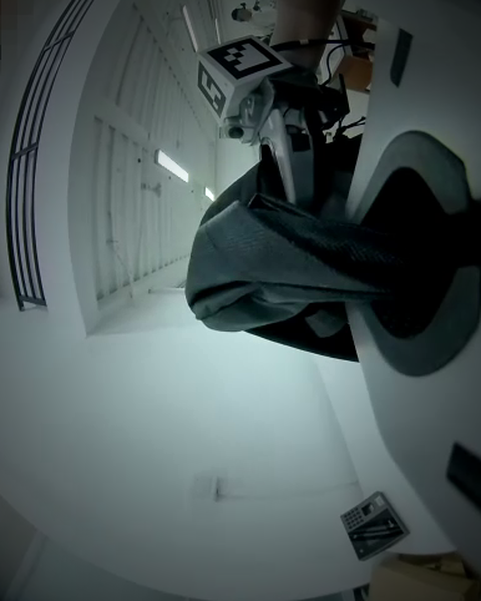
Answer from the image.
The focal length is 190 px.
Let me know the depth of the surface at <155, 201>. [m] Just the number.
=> 2.53
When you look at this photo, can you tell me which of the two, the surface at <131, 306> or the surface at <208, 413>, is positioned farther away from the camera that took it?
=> surface at <131, 306>
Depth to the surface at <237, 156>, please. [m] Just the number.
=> 4.47
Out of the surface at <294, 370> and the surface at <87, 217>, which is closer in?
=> surface at <294, 370>
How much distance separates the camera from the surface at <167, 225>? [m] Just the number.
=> 3.13
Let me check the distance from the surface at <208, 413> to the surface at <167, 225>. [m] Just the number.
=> 3.19
